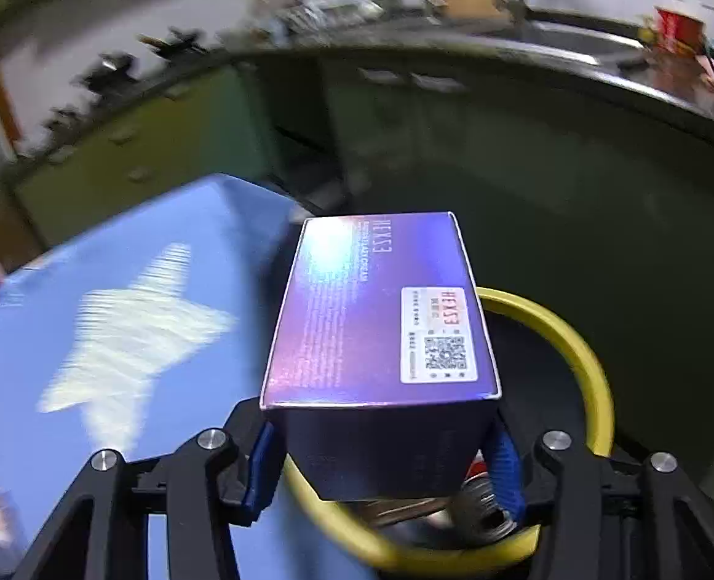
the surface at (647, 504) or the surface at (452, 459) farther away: the surface at (452, 459)
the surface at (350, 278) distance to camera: 10.8 cm
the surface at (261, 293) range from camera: 33.5 cm
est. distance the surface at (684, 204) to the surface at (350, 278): 50.5 cm
